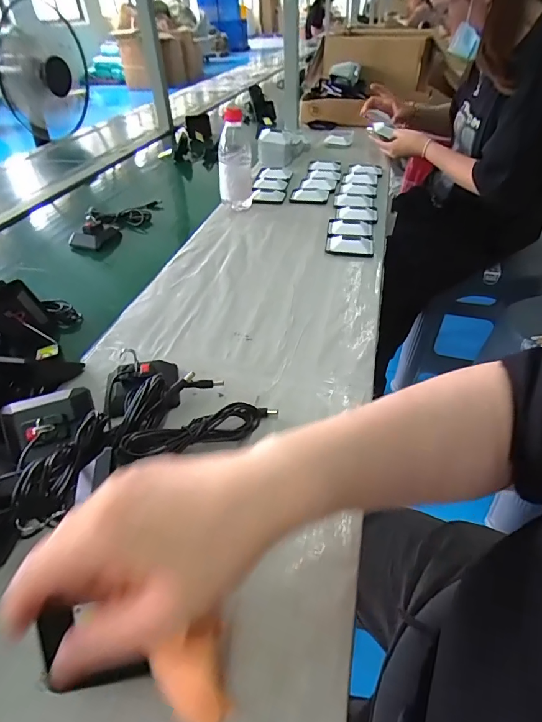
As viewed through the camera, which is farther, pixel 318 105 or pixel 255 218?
pixel 318 105

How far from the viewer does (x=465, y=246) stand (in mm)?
1136

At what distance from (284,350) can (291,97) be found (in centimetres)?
110.4

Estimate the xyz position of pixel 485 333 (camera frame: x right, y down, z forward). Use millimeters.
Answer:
(826, -106, 1581)

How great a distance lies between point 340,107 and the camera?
1342 mm

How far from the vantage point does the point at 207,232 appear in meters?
0.767

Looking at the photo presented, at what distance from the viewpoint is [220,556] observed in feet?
0.581

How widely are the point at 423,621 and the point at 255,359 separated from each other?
0.996ft

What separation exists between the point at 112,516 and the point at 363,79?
1.676m

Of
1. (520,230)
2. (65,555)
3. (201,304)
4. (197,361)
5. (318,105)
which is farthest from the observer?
(318,105)

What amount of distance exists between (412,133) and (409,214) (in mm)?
197

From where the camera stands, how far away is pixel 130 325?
542mm

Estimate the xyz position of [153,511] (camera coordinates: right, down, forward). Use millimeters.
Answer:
(-52, 67, 182)

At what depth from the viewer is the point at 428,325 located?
129.1 cm

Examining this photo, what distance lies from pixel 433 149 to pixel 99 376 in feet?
3.176

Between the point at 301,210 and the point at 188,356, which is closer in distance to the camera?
the point at 188,356

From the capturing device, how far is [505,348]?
3.404 ft

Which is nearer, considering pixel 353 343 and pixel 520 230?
pixel 353 343

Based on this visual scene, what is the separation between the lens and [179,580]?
6.72 inches

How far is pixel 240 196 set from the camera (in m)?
0.843

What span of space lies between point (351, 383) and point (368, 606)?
11.75 inches

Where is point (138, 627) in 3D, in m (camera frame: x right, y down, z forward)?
(-0.055, 0.110, 0.170)

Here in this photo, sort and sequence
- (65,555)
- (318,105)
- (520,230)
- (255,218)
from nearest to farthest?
(65,555), (255,218), (520,230), (318,105)
